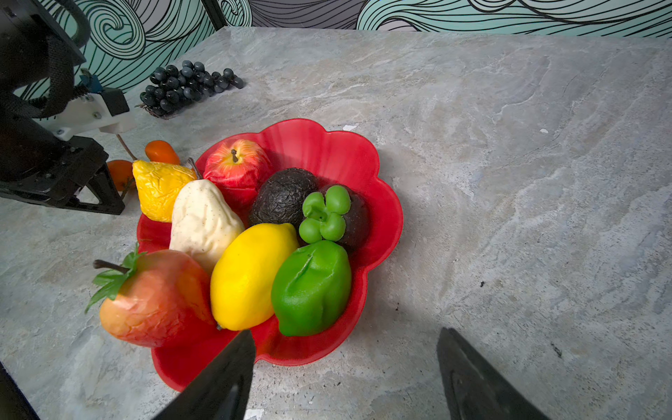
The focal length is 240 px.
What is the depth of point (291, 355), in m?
0.151
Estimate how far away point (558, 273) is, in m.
0.200
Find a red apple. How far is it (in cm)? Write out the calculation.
Pixel: (239, 169)
Edges: (216, 150), (258, 188)
Size in the image = √((258 - 216)² + (188 - 150)²) = 57 px
Real size ≈ 5.5 cm
Depth = focal length · real size / size in the image = 240 · 5.5 / 57 = 23.2 cm
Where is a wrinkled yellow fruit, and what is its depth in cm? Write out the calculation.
Pixel: (162, 180)
Edges: (156, 220), (166, 163)
Size in the image = √((166 - 156)² + (220 - 163)²) = 58 px
Real size ≈ 5.1 cm
Depth = focal length · real size / size in the image = 240 · 5.1 / 58 = 21.1 cm
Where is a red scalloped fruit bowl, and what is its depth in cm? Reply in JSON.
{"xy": [337, 155], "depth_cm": 26.7}
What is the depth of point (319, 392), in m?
0.178
